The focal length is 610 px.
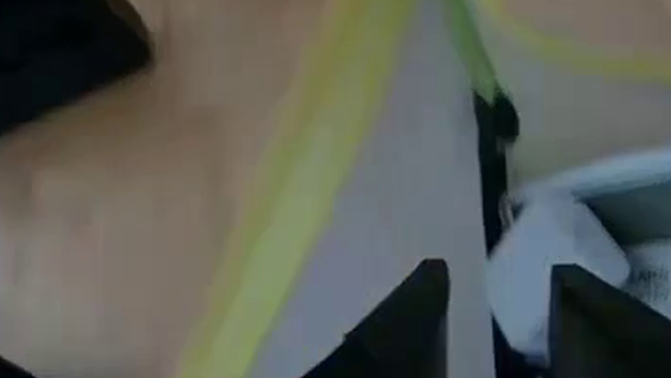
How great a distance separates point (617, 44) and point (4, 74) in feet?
1.181

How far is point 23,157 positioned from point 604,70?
1.202 ft

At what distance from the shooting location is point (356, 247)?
32.1 centimetres

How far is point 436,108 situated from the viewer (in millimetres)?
337

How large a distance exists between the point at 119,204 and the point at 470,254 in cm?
21.7

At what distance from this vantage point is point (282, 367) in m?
0.308

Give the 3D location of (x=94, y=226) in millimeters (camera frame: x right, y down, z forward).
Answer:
(-141, 22, 388)

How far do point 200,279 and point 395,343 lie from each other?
11.42 inches

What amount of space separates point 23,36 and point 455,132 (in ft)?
0.844

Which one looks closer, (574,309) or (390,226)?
(574,309)

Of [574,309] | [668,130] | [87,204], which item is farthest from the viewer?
[87,204]

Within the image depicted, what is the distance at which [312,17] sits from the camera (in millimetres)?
395

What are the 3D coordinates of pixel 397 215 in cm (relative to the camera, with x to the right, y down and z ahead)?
(3.3, 1.4, 32.0)

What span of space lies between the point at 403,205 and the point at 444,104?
0.064 m

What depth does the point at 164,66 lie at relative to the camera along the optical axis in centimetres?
42.1

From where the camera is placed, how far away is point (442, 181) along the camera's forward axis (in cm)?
31.8

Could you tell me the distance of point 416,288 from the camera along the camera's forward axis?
0.090m

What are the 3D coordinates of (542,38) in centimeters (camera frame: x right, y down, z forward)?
(11.6, -8.5, 32.8)

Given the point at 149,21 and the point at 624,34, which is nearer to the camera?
the point at 624,34

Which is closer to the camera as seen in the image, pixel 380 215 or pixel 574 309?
pixel 574 309

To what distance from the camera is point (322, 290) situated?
0.317m

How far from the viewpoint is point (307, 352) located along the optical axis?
1.005 feet

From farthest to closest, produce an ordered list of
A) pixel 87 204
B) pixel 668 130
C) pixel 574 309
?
pixel 87 204
pixel 668 130
pixel 574 309
